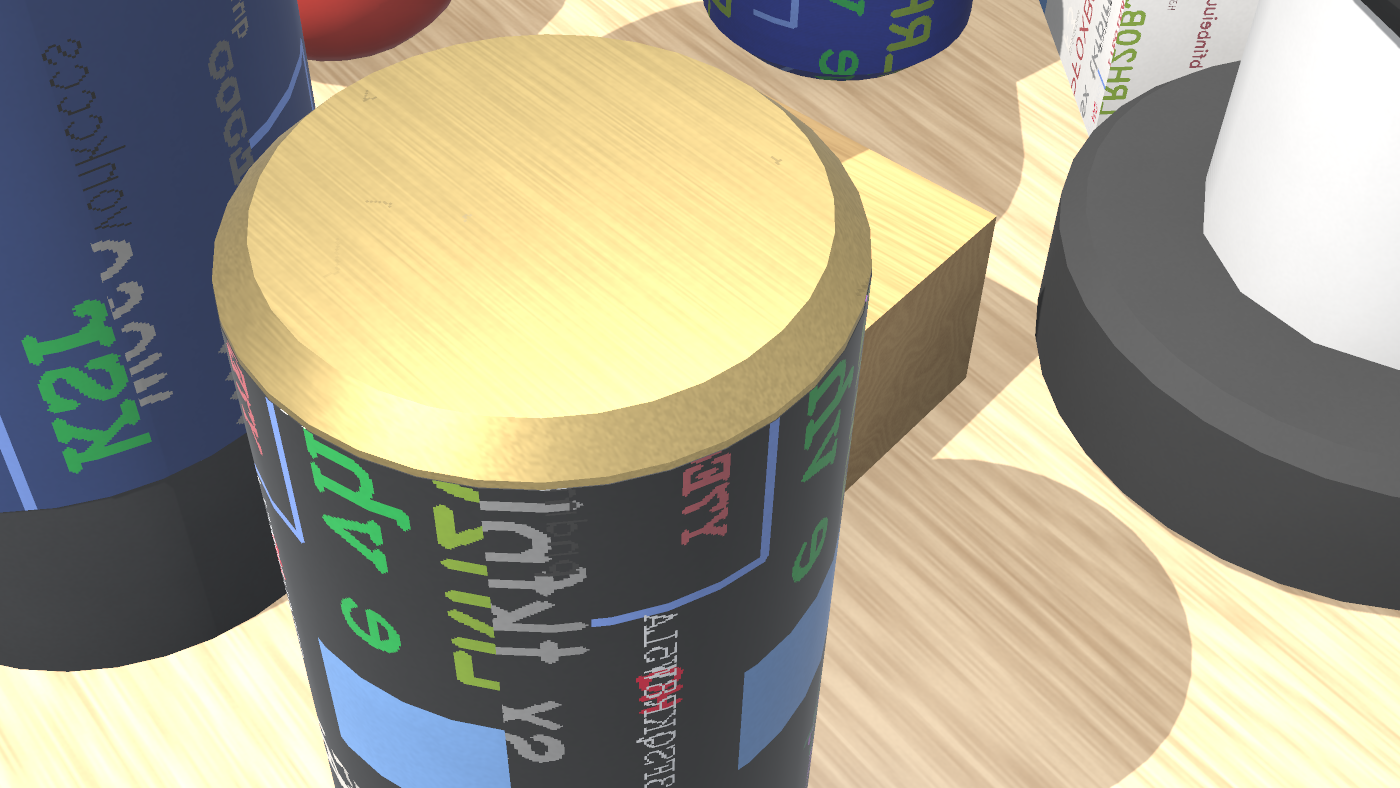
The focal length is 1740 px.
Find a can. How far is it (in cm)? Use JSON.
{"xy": [552, 414], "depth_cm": 15.3}
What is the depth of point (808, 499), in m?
0.176
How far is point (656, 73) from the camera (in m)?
0.188
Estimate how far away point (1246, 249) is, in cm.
29.1
